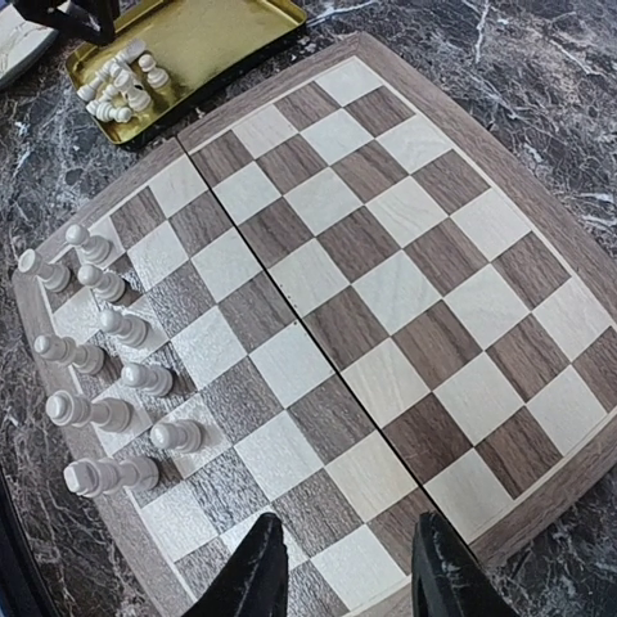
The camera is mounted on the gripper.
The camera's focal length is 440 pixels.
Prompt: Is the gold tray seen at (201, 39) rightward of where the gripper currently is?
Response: No.

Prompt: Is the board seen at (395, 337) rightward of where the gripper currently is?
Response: Yes.

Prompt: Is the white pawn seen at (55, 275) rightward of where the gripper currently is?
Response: No.

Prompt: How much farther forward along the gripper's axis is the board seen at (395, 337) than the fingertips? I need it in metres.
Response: 0.109 m.

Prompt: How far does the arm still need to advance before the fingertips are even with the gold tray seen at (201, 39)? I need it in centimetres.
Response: 30.5 cm.

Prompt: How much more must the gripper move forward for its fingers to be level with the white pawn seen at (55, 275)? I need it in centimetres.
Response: 13.7 cm.

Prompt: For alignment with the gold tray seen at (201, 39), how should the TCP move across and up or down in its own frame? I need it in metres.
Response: Left: 0.122 m, up: 0.157 m.

